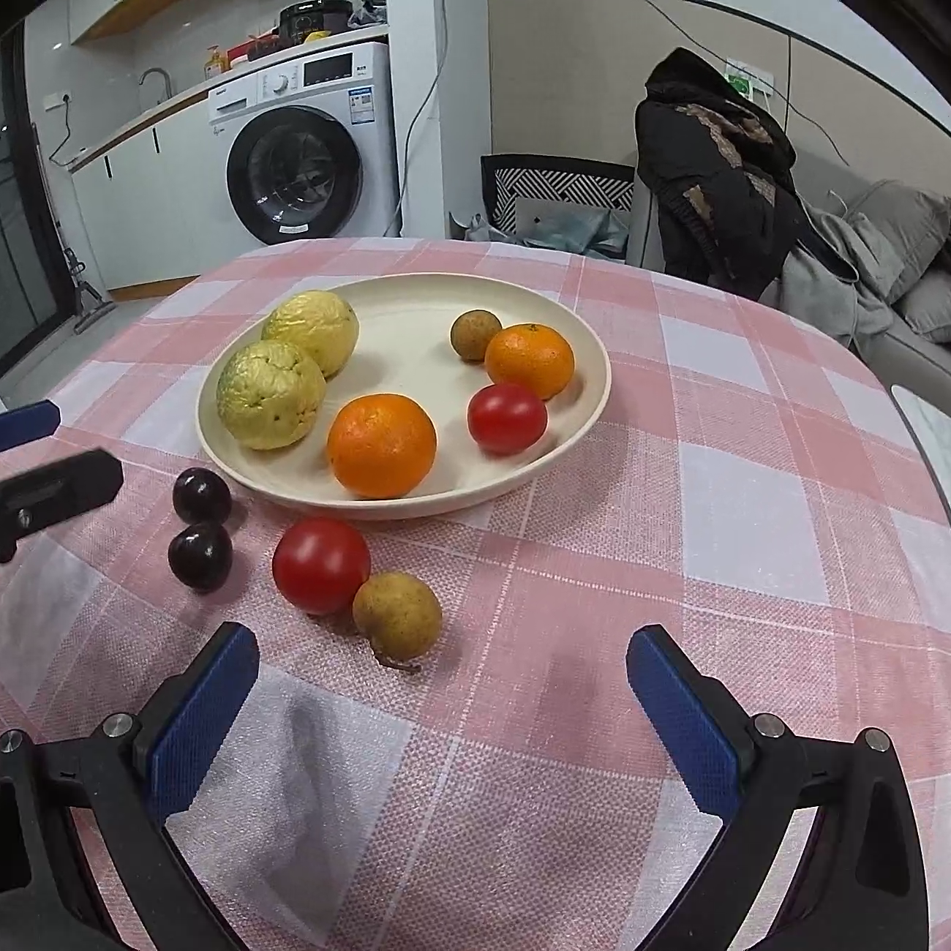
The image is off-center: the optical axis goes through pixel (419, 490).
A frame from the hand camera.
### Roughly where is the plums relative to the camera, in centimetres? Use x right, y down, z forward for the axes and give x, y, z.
(-8.3, 1.7, 13.8)

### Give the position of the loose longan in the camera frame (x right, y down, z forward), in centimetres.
(-1.2, 2.9, 11.8)

